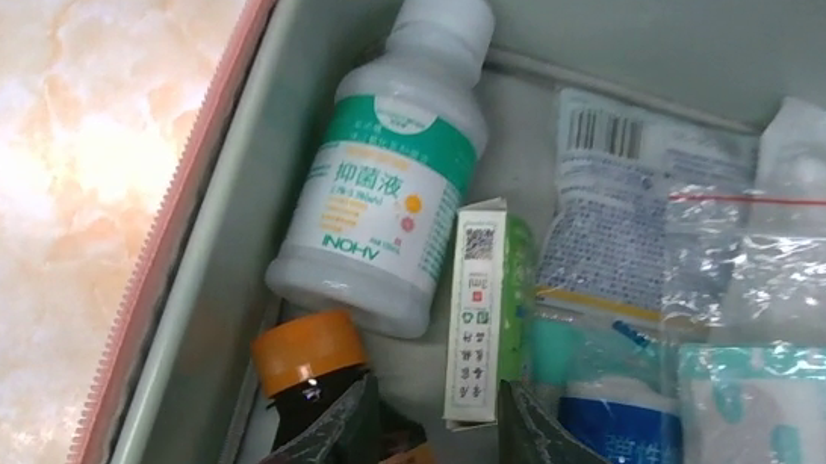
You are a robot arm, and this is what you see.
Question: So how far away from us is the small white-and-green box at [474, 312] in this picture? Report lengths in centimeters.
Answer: Depth: 17.4 centimeters.

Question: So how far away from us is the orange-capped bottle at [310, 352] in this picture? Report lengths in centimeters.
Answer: Depth: 15.9 centimeters.

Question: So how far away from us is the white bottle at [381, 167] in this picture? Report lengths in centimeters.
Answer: Depth: 16.5 centimeters.

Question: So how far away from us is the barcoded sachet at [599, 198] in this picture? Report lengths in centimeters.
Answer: Depth: 20.3 centimeters.

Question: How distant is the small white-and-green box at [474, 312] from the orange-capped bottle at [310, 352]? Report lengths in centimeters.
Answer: It's about 4.4 centimeters.

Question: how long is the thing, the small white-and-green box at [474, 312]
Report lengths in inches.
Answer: I'd put the small white-and-green box at [474, 312] at 2.4 inches.

